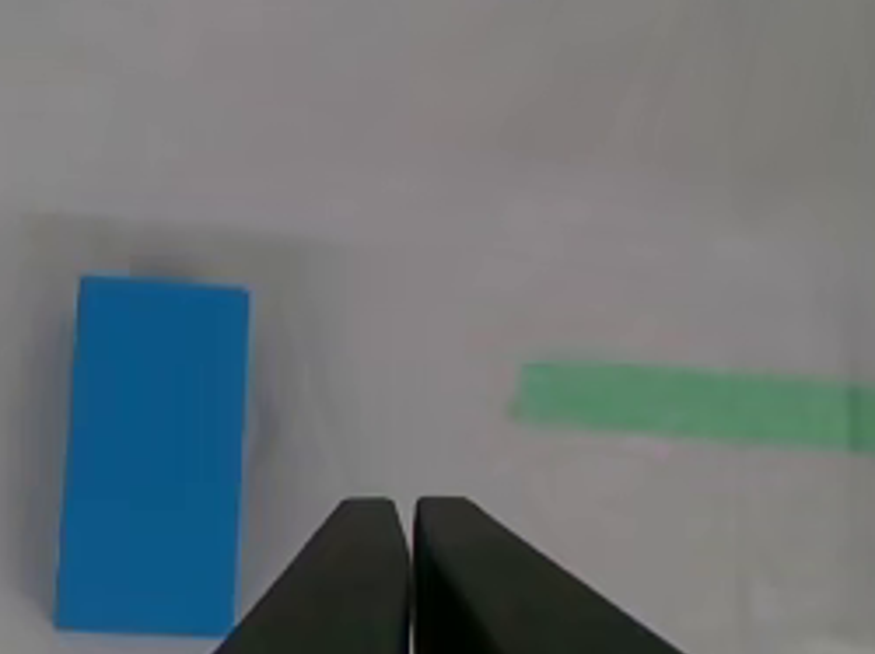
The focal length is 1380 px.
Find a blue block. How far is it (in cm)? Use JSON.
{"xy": [159, 368], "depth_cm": 31.8}
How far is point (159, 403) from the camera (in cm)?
31.6
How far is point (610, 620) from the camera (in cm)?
8.0
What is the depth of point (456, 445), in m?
0.35
